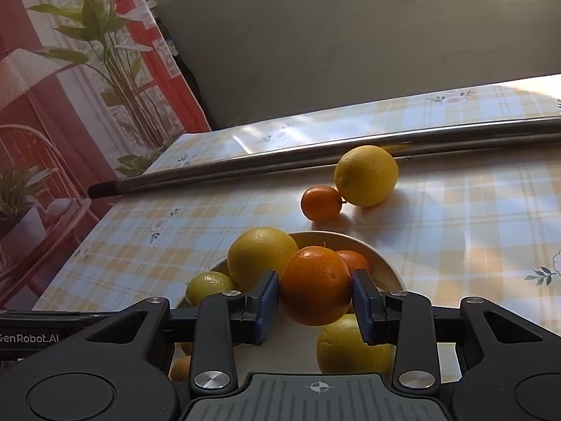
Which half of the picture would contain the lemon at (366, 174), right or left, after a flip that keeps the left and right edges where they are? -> Right
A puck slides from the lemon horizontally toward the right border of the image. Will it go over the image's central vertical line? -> No
